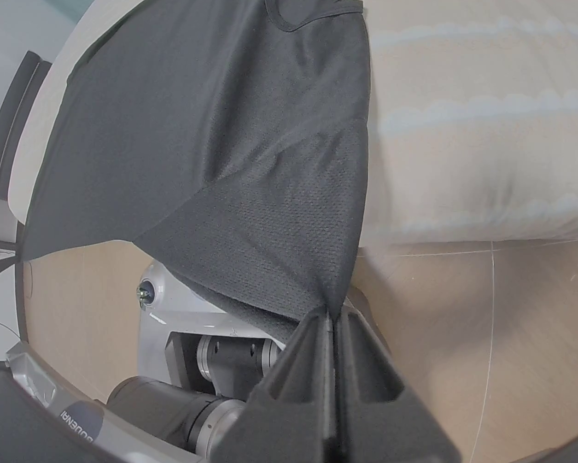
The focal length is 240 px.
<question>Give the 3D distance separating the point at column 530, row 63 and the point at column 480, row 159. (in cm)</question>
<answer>I'd say 9.8 cm.</answer>
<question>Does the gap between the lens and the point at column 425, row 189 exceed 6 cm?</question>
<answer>yes</answer>
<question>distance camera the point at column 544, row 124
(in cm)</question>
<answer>I'd say 9.2 cm.</answer>
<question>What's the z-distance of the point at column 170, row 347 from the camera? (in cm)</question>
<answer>43.9 cm or so.</answer>
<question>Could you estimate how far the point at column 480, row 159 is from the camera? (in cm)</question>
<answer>The point at column 480, row 159 sits about 11.4 cm away.</answer>
